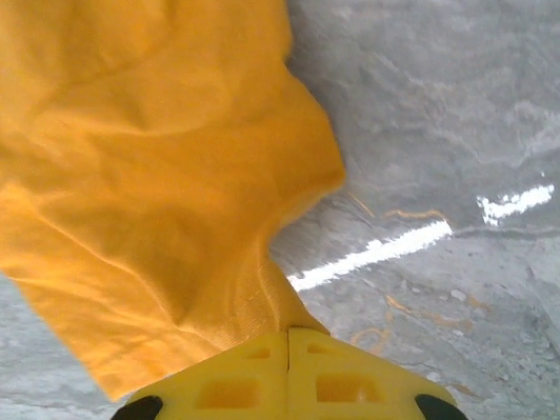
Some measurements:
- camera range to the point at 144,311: 7.3 in
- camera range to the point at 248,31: 5.5 in
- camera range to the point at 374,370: 2.8 in
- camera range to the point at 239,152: 6.1 in
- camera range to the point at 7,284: 8.5 in
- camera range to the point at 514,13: 4.9 in
